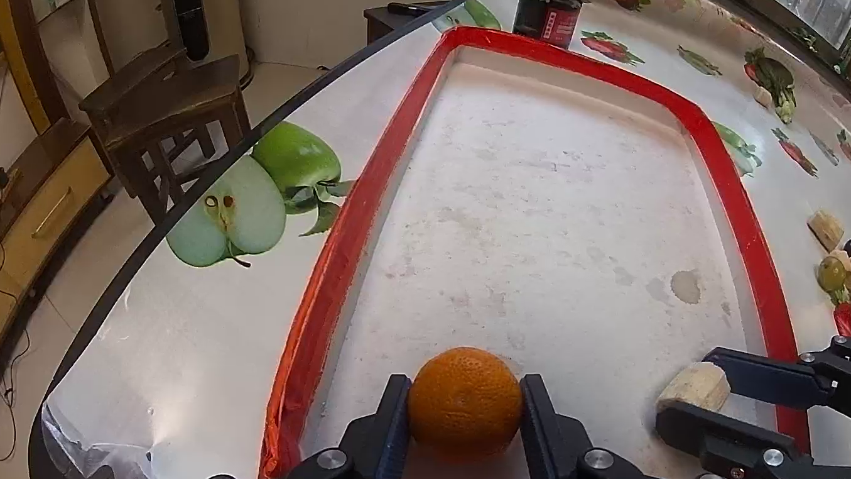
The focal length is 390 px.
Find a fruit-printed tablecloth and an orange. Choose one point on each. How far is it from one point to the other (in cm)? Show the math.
Fruit-printed tablecloth: pixel (170, 352), depth ≈ 11.4 cm
Orange: pixel (465, 402), depth ≈ 10.2 cm
Offset across the image ≈ 11.2 cm
Depth offset = 11.4 - 10.2 = 1.2 cm
Total distance = √(offset across the image² + depth offset²) = √(11.2² + 1.2²) = 11.3 cm
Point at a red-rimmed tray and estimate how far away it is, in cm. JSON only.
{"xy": [718, 153], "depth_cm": 22.0}
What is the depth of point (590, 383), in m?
0.142
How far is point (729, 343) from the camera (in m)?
0.163
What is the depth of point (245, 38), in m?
1.503
